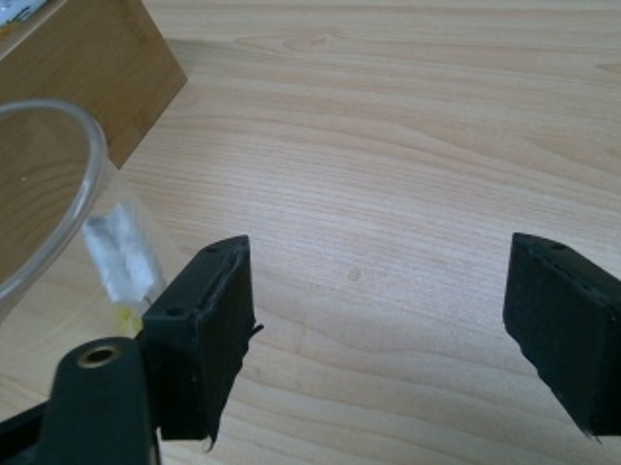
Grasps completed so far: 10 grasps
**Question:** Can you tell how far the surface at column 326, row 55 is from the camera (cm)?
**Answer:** 25.5 cm

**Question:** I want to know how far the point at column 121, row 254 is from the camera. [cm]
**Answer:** 13.0 cm

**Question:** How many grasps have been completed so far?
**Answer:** A total of 10 grasps have been completed so far.

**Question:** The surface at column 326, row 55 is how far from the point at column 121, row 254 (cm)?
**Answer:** 18.2 cm

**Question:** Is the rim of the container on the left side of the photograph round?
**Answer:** Yes, the rim of the container is round.

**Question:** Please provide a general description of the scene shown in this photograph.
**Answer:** Two black gripper jaws are held open above a light wood-grain surface. On the left is a clear, round-rimmed container with a whitish item visible in or through it, and a brown wooden box or block stands in the upper left corner.

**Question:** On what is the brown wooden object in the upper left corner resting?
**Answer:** On the light wood-grain surface.

